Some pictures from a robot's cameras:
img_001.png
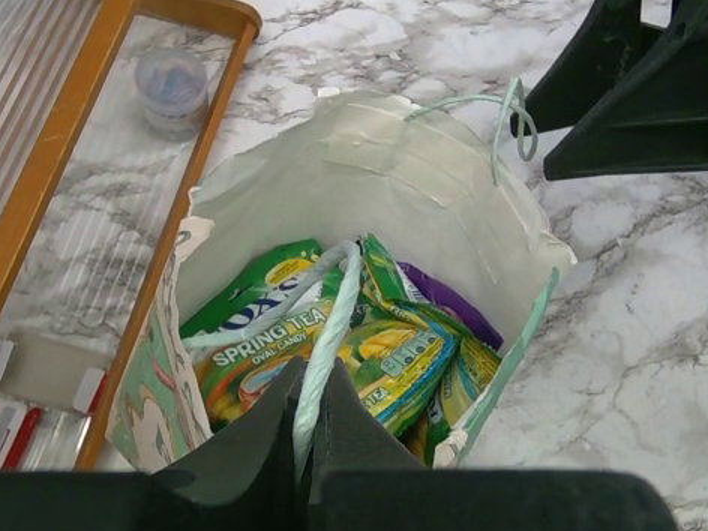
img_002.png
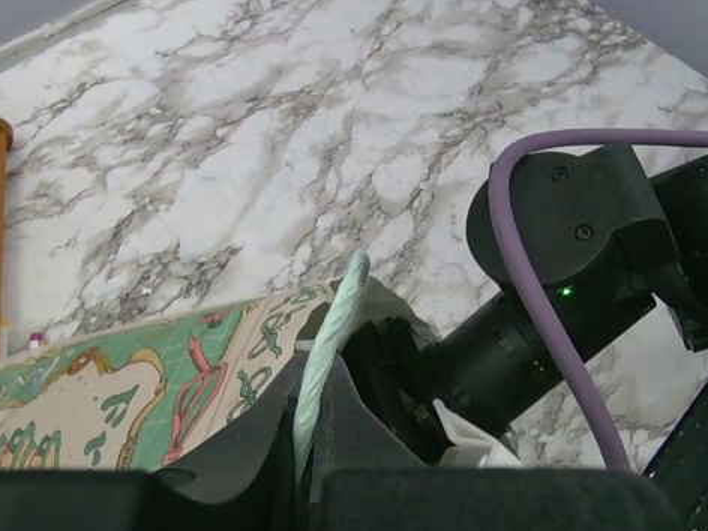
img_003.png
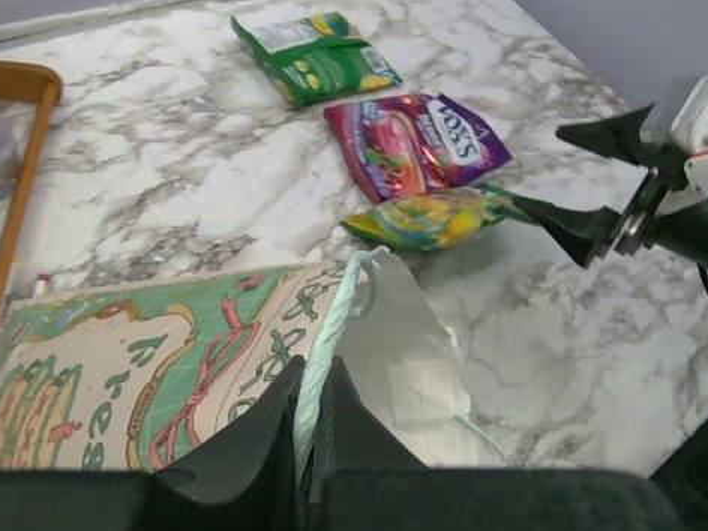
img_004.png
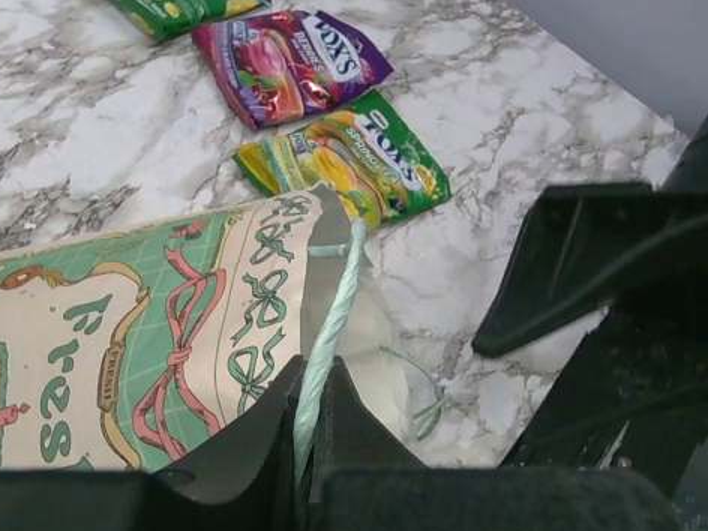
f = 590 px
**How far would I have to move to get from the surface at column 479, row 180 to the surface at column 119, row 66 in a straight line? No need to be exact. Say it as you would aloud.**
Three hundred seventy-one millimetres

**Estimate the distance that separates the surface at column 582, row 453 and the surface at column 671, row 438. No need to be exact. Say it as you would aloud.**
Eighty-nine millimetres

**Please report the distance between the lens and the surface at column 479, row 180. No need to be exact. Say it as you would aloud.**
Six hundred six millimetres

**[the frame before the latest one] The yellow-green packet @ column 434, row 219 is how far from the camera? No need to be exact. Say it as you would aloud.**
Five hundred thirty-eight millimetres

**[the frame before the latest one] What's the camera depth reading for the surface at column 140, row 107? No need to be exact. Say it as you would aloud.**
Six hundred seven millimetres

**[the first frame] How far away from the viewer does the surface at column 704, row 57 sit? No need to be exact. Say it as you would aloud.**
Two hundred sixty-five millimetres

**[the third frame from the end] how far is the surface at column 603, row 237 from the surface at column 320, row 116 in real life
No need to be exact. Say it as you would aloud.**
Four hundred forty-five millimetres

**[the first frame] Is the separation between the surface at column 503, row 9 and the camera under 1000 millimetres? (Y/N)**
Y

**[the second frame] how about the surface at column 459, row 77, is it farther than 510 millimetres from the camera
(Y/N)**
Y

